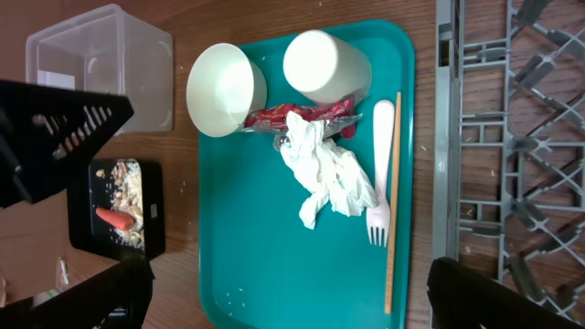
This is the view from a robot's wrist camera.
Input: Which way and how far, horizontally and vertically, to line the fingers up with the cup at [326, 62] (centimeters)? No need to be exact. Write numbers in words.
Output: Three centimetres to the right; four centimetres up.
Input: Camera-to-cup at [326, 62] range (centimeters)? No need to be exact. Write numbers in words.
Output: Twenty-seven centimetres.
